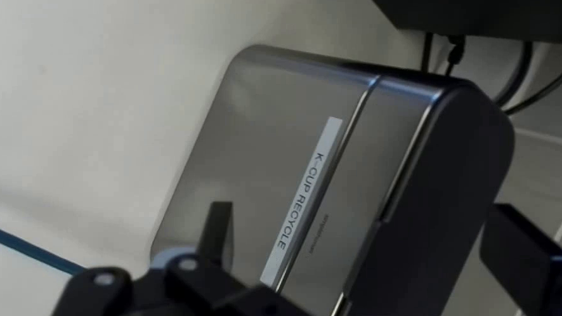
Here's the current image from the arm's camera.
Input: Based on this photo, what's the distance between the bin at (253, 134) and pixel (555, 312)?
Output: 28.4 centimeters
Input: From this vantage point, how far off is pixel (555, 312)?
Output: 9.3 centimeters
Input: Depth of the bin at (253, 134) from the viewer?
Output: 36.2 centimeters
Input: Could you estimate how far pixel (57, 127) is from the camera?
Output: 34.5 centimeters
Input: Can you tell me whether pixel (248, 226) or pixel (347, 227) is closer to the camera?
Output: pixel (347, 227)
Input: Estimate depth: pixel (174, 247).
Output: 39.2 centimeters
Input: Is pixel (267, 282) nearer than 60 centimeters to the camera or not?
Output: yes
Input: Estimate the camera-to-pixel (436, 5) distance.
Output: 46.6 centimeters
